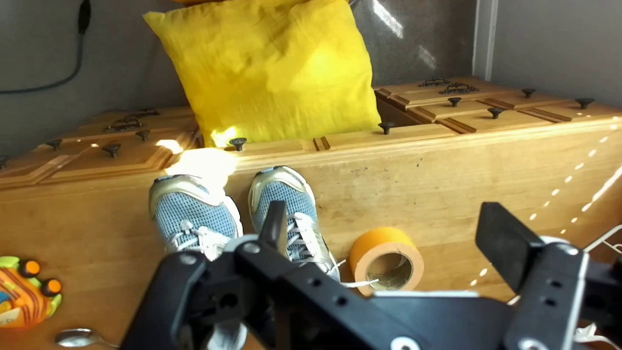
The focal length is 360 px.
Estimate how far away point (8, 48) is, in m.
1.11
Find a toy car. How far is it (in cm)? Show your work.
Pixel: (24, 294)
Edge pixels: (31, 259), (31, 326)
Size in pixels = 326 - 259 = 67 px
Real size ~ 10.3 cm
Depth = focal length * real size / size in pixels = 360 * 10.3 / 67 = 55.3 cm
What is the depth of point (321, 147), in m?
0.61
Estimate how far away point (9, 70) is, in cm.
112.8
